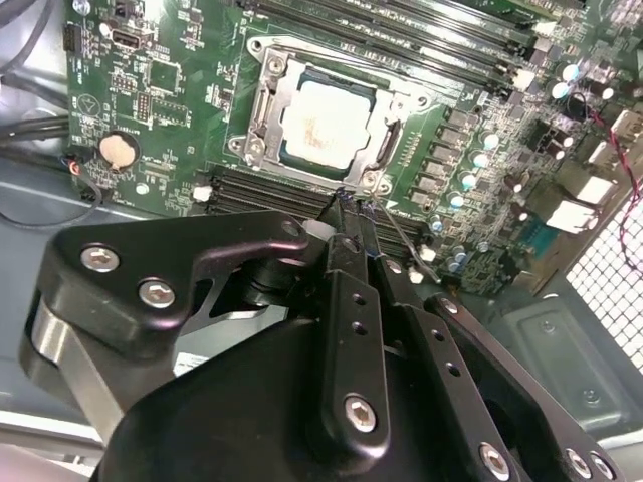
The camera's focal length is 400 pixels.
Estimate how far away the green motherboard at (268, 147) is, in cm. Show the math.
True span ≈ 31.9 cm
Endpoints: (71, 147), (630, 147)
Span in pixels = 630 - 71 = 559 px
Depth = focal length × true span / span in pixels = 400 × 31.9 / 559 = 22.8 cm
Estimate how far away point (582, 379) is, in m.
0.19
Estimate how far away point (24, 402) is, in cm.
14.0
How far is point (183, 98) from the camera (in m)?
0.22
